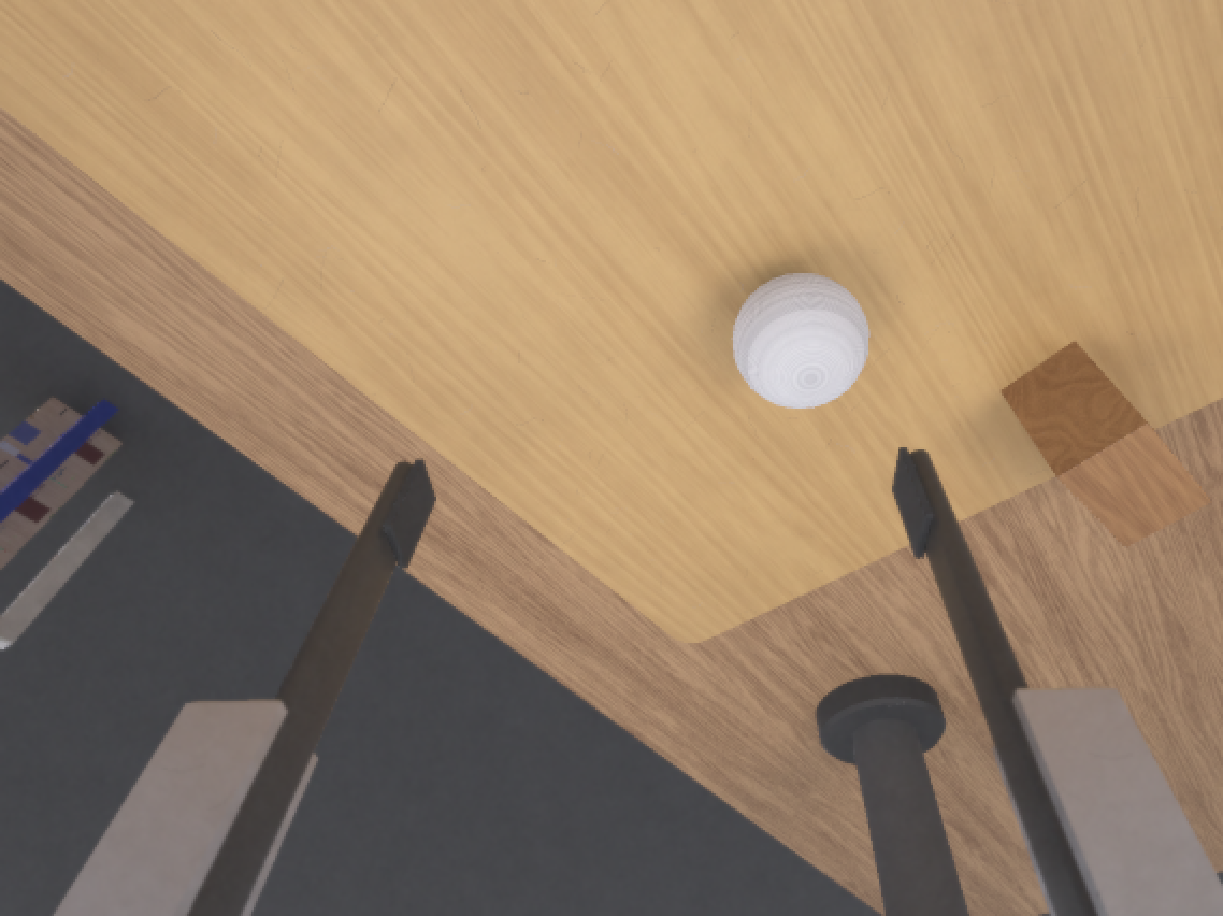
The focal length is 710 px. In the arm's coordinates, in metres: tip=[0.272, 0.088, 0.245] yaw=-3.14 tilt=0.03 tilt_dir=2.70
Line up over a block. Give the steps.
Block: pixel (1103, 446)
Spot straight below the gripper: (663, 210)
Gap right in the image ≈ 0.178 m
Gap up in the image ≈ -0.083 m
Image right, in the arm's axes = (cos(yaw), sin(yaw)) = (cos(-3.14), sin(-3.14)) = (-1.000, -0.002)
Image up, in the arm's axes = (-sin(yaw), cos(yaw)) = (0.002, -1.000)
Move = gap right × image right + gap up × image up = 0.178 × (-1.000, -0.002) + (-0.083) × (0.002, -1.000) = (-0.178, 0.083) m
New position = tip + move = (0.272, 0.088) + (-0.178, 0.083) = (0.094, 0.171) m
Length of the move = √((-0.178)² + 0.083²) = 0.196 m
Already lined up (within 0.02 m)? 0.196 ≥ 0.02, so no
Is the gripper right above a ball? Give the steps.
Ball: pixel (800, 340)
Spot straight below the gripper: (663, 210)
Gap right in the image ≈ 0.051 m
Gap up in the image ≈ -0.033 m
Image right, in the arm's axes = (cos(yaw), sin(yaw)) = (cos(-3.14), sin(-3.14)) = (-1.000, -0.002)
Image up, in the arm's axes = (-sin(yaw), cos(yaw)) = (0.002, -1.000)
Move = gap right × image right + gap up × image up = 0.051 × (-1.000, -0.002) + (-0.033) × (0.002, -1.000) = (-0.051, 0.033) m
New position = tip + move = (0.272, 0.088) + (-0.051, 0.033) = (0.221, 0.121) m
Length of the move = √((-0.051)² + 0.033²) = 0.061 m
Lined up (within 0.02 m)? 0.061 ≥ 0.02, so no
